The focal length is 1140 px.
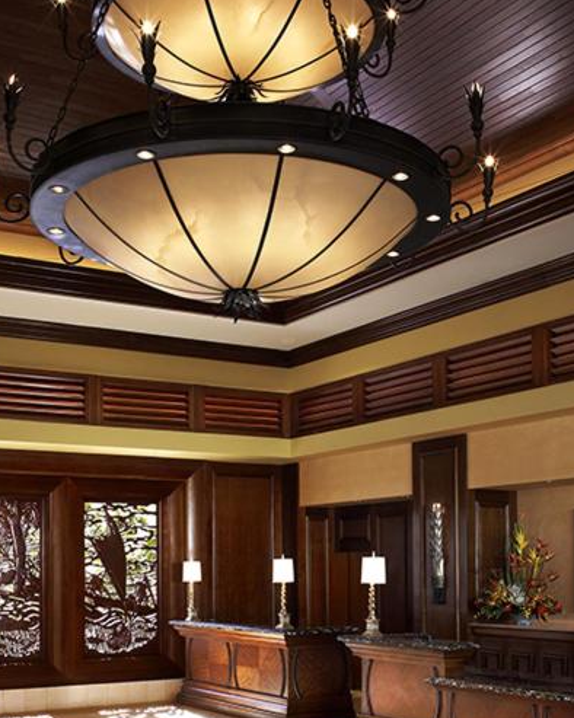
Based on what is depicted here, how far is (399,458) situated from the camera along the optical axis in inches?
382

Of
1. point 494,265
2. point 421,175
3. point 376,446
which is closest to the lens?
point 421,175

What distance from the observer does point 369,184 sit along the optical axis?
3.98 meters

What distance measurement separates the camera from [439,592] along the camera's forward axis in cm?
883

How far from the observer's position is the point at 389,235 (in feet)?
14.4

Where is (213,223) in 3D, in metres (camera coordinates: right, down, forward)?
(-0.26, -0.48, 4.07)

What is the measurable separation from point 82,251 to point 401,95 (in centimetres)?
295

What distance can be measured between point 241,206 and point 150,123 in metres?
0.51

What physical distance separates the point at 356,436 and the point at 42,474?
2809mm

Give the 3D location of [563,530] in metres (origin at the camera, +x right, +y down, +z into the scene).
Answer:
(2.14, 1.33, 8.77)

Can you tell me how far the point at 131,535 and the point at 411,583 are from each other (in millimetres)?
2642

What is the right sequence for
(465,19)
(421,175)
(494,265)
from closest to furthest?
1. (421,175)
2. (465,19)
3. (494,265)

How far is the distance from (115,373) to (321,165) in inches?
255

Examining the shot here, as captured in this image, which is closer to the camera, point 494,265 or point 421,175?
point 421,175

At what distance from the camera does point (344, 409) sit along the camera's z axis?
10.3m

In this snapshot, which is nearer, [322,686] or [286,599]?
[322,686]

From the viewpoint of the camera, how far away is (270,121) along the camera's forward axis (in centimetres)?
363

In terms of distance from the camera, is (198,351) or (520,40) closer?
(520,40)

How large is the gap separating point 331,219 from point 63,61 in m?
3.12

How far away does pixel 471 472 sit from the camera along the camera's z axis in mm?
8768

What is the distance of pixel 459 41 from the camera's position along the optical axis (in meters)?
6.23

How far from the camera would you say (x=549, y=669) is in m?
7.92

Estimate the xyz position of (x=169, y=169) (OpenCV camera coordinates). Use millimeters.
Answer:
(-395, -637, 3877)
